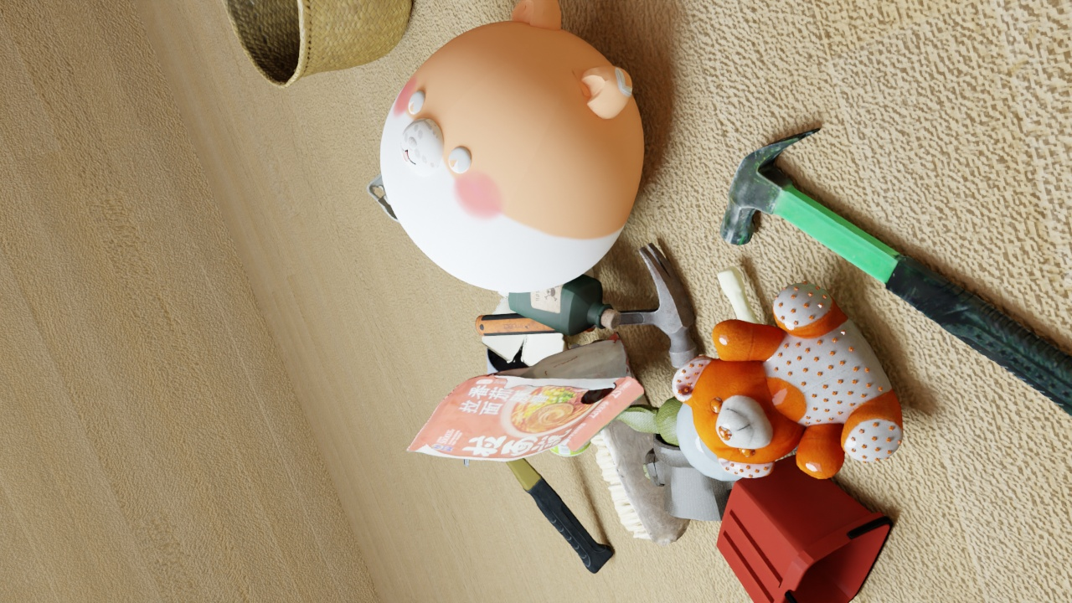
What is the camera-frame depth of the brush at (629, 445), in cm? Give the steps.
Edges: (597, 342), (671, 543)
Real span parallel to the image plane ≈ 27.0 cm
Span in pixels = √((671 − 597)² + (543 − 342)²) = 214 px
Focal length ≈ 770 px
Distance from the camera = focal length × real span ÷ span in pixels = 770 × 27.0 ÷ 214 = 97.1 cm
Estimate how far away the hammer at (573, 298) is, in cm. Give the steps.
Edges: (482, 337), (674, 268)
Real span parallel to the image plane ≈ 24.6 cm
Span in pixels = √((674 − 482)² + (337 − 268)²) = 204 px
Distance from the camera = focal length × real span ÷ span in pixels = 770 × 24.6 ÷ 204 = 92.9 cm
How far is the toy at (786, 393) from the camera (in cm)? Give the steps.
Edges: (703, 443), (873, 352)
Real span parallel to the image plane ≈ 17.0 cm
Span in pixels = √((873 − 703)² + (443 − 352)²) = 193 px
Distance from the camera = focal length × real span ÷ span in pixels = 770 × 17.0 ÷ 193 = 67.8 cm
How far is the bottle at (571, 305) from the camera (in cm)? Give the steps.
Edges: (510, 310), (602, 286)
Real span parallel to the image plane ≈ 10.6 cm
Span in pixels = √((602 − 510)² + (310 − 286)²) = 95 px
Distance from the camera = focal length × real span ÷ span in pixels = 770 × 10.6 ÷ 95 = 85.9 cm
